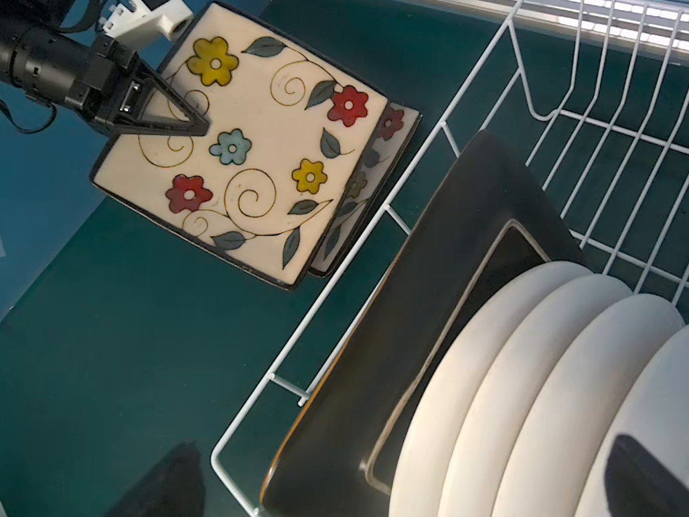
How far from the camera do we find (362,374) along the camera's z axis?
0.689 ft

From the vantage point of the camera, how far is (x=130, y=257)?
61.4 cm

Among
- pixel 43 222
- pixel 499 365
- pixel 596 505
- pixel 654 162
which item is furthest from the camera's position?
pixel 43 222

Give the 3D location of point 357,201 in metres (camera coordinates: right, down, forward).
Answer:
(0.017, -0.059, 0.476)

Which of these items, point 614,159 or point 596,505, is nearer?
point 596,505

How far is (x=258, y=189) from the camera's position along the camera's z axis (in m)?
0.439

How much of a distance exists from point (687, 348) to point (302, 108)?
0.361 metres

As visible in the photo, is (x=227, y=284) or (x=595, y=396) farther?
(x=227, y=284)

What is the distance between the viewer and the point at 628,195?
37.2 centimetres

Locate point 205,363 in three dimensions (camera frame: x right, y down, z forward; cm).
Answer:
(-14.1, 9.9, 50.6)

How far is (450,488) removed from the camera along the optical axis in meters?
0.204

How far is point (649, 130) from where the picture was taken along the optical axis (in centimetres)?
38.4

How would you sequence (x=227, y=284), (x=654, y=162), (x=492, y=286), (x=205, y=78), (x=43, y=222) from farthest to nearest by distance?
(x=43, y=222) > (x=227, y=284) > (x=205, y=78) > (x=654, y=162) > (x=492, y=286)

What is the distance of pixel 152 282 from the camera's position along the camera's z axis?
58.2 cm

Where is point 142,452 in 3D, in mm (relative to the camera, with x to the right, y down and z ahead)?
(-197, 177, 499)

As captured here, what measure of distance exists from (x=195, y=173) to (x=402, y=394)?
12.20 inches

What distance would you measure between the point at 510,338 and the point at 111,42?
0.384 metres

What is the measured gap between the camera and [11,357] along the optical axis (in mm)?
631

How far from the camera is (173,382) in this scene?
0.514m

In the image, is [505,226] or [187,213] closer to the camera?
[505,226]

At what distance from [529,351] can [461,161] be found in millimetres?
92

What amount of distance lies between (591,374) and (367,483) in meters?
0.111

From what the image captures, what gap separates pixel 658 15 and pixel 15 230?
80.6cm
